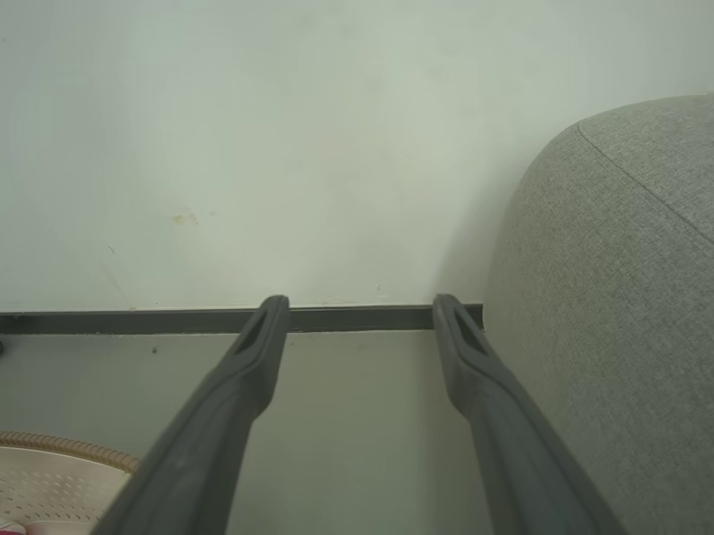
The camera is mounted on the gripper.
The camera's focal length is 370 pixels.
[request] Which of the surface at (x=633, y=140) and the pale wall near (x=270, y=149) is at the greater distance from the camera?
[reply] the pale wall near (x=270, y=149)
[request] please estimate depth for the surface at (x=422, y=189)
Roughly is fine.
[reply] 0.41 m
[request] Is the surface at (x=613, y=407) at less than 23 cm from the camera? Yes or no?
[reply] yes
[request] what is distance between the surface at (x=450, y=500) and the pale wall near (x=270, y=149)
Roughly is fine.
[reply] 0.42 m
